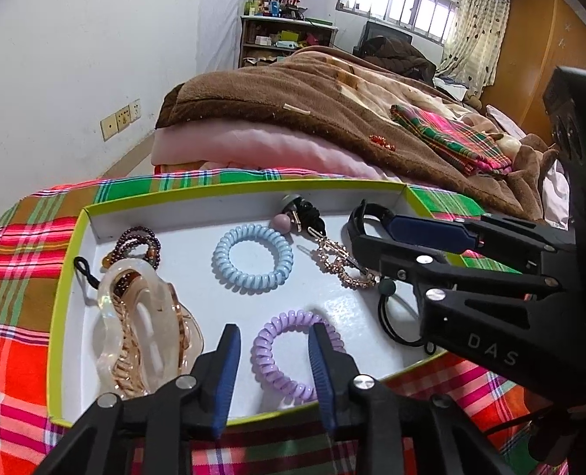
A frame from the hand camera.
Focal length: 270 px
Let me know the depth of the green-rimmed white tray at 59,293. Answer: 0.106 meters
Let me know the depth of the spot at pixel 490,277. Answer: 0.086 meters
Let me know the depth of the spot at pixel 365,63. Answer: 1.334 meters
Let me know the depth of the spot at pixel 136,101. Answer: 0.917 meters
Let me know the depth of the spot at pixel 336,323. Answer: 0.163 meters
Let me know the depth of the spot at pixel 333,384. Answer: 0.076 meters
